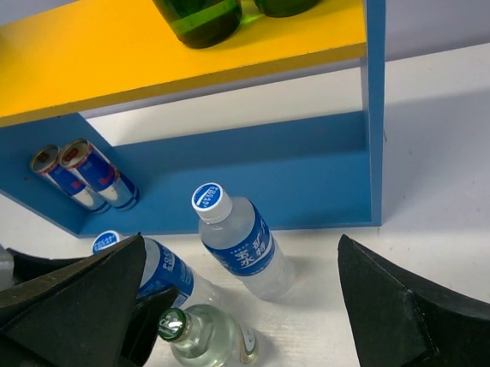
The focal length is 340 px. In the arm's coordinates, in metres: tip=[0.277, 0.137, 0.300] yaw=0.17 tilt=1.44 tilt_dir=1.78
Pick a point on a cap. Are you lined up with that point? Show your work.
Cap: pixel (212, 203)
Spot straight below the gripper: (333, 348)
Offset right in the image ≈ -0.060 m
Offset up in the image ≈ 0.085 m
Image right, in the arm's axes = (cos(yaw), sin(yaw)) = (cos(0.17), sin(0.17)) = (0.986, 0.169)
Image up, in the arm's axes = (-sin(yaw), cos(yaw)) = (-0.169, 0.986)
Move = offset right * image right + offset up * image up = -0.060 * (0.986, 0.169) + 0.085 * (-0.169, 0.986) = (-0.074, 0.074) m
New position = tip + move = (0.277, 0.137) + (-0.074, 0.074) = (0.203, 0.211) m
Distance to move = sqrt((-0.074)^2 + 0.074^2) = 0.105 m
Lined up (within 0.02 m)? 0.105 >= 0.02, so no
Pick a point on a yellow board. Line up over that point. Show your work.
Yellow board: pixel (84, 55)
Spot straight below the gripper: (333, 348)
Offset right in the image ≈ -0.179 m
Offset up in the image ≈ 0.243 m
Image right, in the arm's axes = (cos(yaw), sin(yaw)) = (cos(0.17), sin(0.17)) = (0.986, 0.169)
Image up, in the arm's axes = (-sin(yaw), cos(yaw)) = (-0.169, 0.986)
Move = offset right * image right + offset up * image up = -0.179 * (0.986, 0.169) + 0.243 * (-0.169, 0.986) = (-0.218, 0.209) m
New position = tip + move = (0.277, 0.137) + (-0.218, 0.209) = (0.059, 0.346) m
Distance to move = sqrt((-0.218)^2 + 0.209^2) = 0.302 m
Lined up before the move (within 0.02 m)? 0.302 >= 0.02, so no
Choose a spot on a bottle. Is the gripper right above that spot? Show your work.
Bottle: pixel (234, 233)
Spot straight below the gripper: (333, 348)
Offset right in the image ≈ -0.055 m
Offset up in the image ≈ 0.074 m
Image right, in the arm's axes = (cos(yaw), sin(yaw)) = (cos(0.17), sin(0.17)) = (0.986, 0.169)
Image up, in the arm's axes = (-sin(yaw), cos(yaw)) = (-0.169, 0.986)
Move = offset right * image right + offset up * image up = -0.055 * (0.986, 0.169) + 0.074 * (-0.169, 0.986) = (-0.067, 0.064) m
New position = tip + move = (0.277, 0.137) + (-0.067, 0.064) = (0.210, 0.201) m
Distance to move = sqrt((-0.067)^2 + 0.064^2) = 0.093 m
Lined up (within 0.02 m)? 0.093 >= 0.02, so no
